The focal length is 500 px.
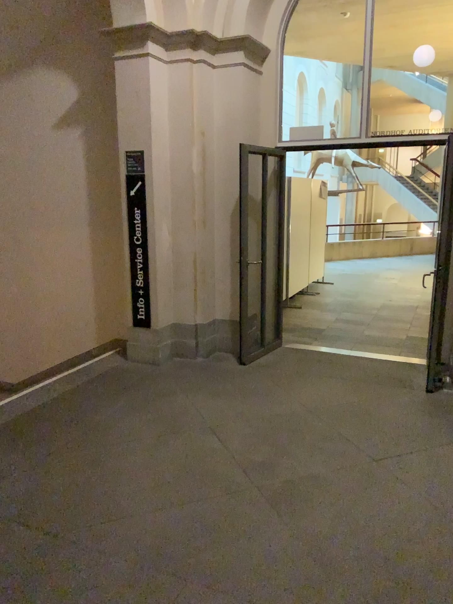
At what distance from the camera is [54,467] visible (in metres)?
3.13

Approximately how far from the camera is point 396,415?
3.85 m

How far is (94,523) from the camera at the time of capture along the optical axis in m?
2.60

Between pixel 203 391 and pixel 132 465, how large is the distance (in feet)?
4.14

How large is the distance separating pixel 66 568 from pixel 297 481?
4.43ft

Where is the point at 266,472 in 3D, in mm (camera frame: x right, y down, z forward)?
(241, 1055, 3090)

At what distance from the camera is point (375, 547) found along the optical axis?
2432mm

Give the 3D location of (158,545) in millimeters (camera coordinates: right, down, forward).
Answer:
(-336, 1187, 2438)

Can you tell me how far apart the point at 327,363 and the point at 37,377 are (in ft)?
9.12

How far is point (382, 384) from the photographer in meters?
4.45

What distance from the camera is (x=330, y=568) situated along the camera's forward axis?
7.52 feet

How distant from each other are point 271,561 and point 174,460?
1066 mm

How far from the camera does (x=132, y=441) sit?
3471 mm

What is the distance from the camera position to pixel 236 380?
15.1 ft

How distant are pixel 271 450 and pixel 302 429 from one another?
15.4 inches

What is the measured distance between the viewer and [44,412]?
3.92m

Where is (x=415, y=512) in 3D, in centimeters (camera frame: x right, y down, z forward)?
(101, 113, 269)
